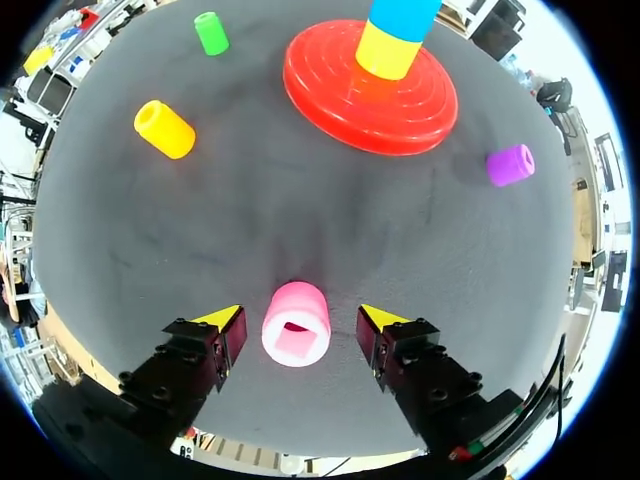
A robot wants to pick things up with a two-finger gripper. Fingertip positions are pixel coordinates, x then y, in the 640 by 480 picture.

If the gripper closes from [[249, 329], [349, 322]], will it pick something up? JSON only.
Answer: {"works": true}

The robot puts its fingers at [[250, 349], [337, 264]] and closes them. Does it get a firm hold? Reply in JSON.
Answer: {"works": true}

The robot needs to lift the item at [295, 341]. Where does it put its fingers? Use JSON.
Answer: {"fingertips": [[253, 312], [342, 319]]}

